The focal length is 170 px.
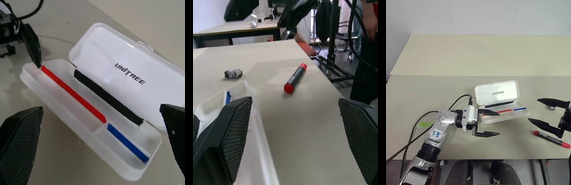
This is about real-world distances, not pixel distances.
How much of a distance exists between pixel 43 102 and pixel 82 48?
10.4 cm

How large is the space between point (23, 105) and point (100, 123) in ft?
0.38

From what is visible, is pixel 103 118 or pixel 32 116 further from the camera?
pixel 103 118

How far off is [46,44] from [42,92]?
0.13 meters

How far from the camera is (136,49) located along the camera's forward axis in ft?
0.79

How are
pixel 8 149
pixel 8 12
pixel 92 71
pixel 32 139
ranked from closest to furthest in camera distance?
pixel 8 149
pixel 32 139
pixel 8 12
pixel 92 71

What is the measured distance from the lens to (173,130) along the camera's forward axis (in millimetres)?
87

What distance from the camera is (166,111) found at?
3.77 inches

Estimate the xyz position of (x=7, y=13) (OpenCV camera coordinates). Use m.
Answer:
(-0.104, -0.096, 0.210)

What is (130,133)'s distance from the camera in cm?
23.3

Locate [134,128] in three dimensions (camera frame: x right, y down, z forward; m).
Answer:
(0.058, 0.049, 0.238)

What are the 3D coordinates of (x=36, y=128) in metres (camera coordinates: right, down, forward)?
(-0.030, 0.019, 0.091)

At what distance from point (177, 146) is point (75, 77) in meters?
0.21

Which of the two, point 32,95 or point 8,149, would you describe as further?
point 32,95

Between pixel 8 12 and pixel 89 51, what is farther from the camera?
pixel 89 51

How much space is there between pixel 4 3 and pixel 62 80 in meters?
0.13

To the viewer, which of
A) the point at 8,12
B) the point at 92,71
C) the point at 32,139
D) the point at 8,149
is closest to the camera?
the point at 8,149

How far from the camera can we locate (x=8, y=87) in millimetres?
266

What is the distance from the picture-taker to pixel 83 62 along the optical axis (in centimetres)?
27.5

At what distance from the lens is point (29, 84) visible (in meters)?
0.27

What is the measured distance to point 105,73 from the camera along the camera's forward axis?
261 mm

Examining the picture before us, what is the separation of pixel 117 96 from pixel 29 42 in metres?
0.14

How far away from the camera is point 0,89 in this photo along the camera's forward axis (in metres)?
0.26
